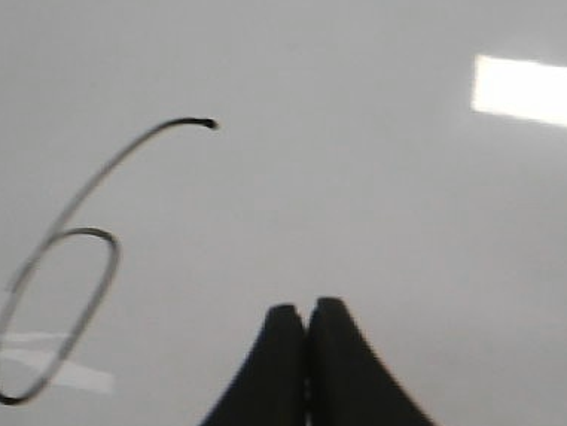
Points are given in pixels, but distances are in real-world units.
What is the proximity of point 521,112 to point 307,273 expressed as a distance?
9.9cm

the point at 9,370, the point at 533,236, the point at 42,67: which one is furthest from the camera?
the point at 42,67

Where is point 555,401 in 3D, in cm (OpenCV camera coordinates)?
(8.6, 5.9, 23.2)

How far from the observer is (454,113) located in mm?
273

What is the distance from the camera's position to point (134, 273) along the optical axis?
295 millimetres

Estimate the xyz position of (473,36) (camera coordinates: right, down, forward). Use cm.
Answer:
(7.5, -6.9, 28.1)

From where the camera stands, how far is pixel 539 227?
9.86 inches

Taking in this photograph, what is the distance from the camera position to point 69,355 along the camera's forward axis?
292 mm

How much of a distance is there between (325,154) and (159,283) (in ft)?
0.27

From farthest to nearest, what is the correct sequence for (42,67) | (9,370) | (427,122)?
(42,67) → (9,370) → (427,122)

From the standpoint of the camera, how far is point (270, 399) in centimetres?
8.6

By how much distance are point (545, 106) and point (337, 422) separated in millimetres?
212

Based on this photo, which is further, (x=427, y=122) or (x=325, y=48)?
(x=325, y=48)

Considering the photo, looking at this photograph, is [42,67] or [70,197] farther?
[42,67]

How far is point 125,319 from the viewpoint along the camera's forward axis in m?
0.29

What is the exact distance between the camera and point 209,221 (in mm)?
292

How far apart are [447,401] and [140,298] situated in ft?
0.40

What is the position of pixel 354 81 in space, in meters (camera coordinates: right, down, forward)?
(0.029, -0.053, 0.292)

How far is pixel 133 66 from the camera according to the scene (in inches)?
13.03

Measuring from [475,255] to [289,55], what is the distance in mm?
116

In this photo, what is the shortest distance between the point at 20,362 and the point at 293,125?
14.3 cm

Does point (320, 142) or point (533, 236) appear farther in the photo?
point (320, 142)

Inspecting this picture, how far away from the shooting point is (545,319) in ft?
0.79
